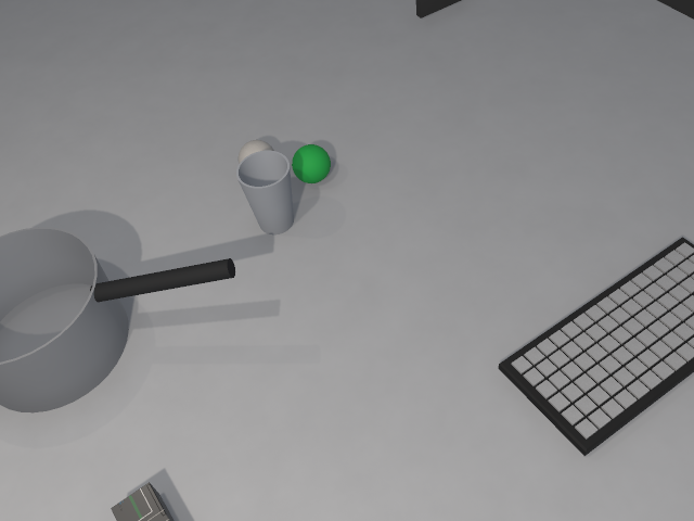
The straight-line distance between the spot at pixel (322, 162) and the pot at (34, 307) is 44cm.
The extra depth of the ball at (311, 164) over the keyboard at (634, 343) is 19cm.
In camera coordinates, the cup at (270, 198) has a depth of 88cm.
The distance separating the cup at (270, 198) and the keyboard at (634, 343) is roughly 47cm.
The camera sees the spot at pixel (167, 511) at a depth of 70cm.
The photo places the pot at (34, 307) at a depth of 90cm.
